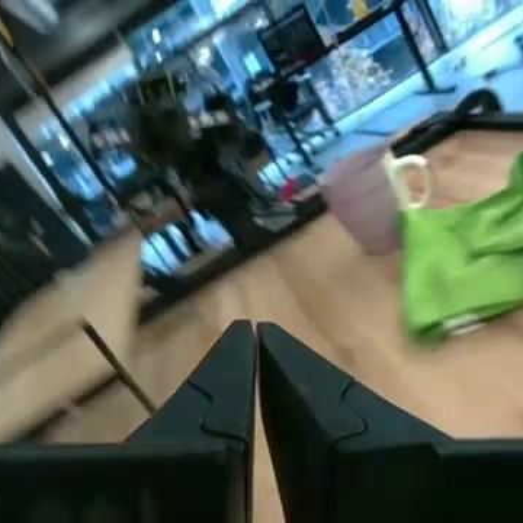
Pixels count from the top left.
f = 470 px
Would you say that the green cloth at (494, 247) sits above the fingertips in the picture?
yes

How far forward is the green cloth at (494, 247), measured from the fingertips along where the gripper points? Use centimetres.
26.7 cm

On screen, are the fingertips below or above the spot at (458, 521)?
above

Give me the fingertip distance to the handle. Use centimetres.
44.5 cm

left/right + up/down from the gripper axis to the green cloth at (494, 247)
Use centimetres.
21.2 cm to the right and 6.9 cm down

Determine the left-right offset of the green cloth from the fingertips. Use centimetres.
21.2 cm to the right

